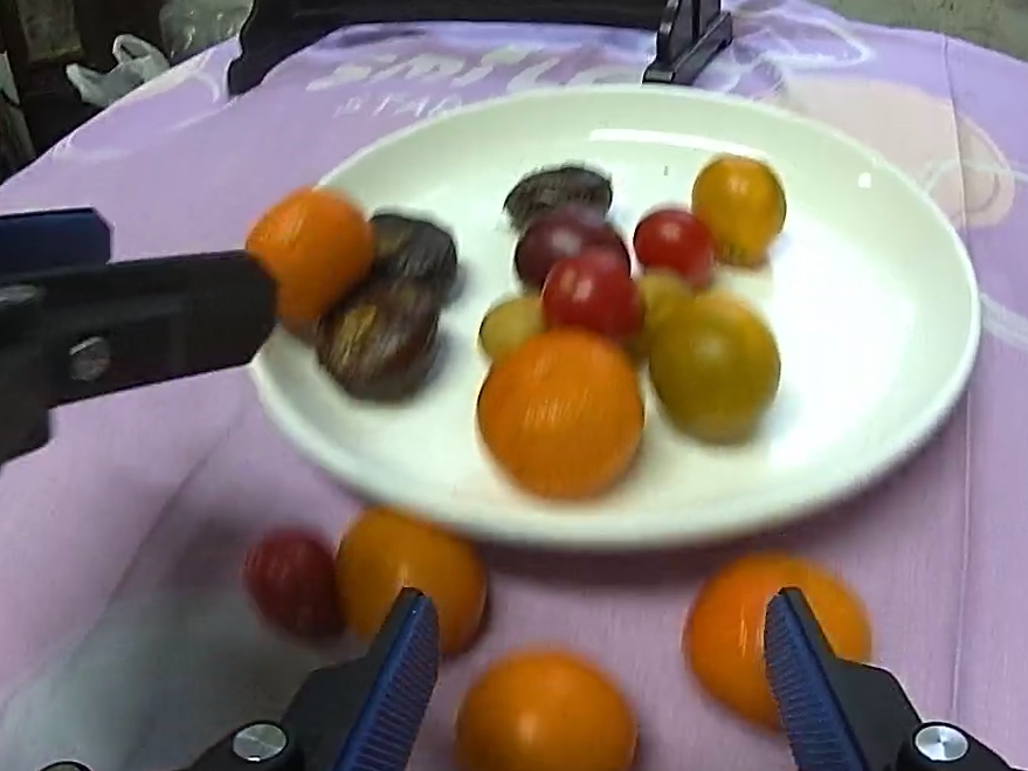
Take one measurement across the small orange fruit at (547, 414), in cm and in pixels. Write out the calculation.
Physical size: about 4.3 cm
Endpoints: (477, 414), (643, 414)
Size in the image = 643 - 477 = 166 px
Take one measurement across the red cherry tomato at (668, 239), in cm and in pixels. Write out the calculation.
Physical size: about 2.9 cm
Endpoints: (637, 227), (714, 258)
Size in the image = sqrt((714 - 637)^2 + (258 - 227)^2) = 83 px
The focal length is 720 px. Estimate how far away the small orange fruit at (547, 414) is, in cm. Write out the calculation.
Distance from the camera = focal length * physical size / size in the image = 720 * 4.3 / 166 = 18.7 cm
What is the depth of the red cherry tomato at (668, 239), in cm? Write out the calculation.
Distance from the camera = focal length * physical size / size in the image = 720 * 2.9 / 83 = 25.2 cm
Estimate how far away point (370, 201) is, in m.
0.287
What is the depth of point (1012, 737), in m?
0.146
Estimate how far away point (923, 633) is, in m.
0.169
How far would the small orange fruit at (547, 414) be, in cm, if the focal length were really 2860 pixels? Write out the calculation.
Distance from the camera = focal length * physical size / size in the image = 2860 * 4.3 / 166 = 74.1 cm
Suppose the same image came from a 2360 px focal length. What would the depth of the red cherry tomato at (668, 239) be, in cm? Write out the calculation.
Distance from the camera = focal length * physical size / size in the image = 2360 * 2.9 / 83 = 82.5 cm
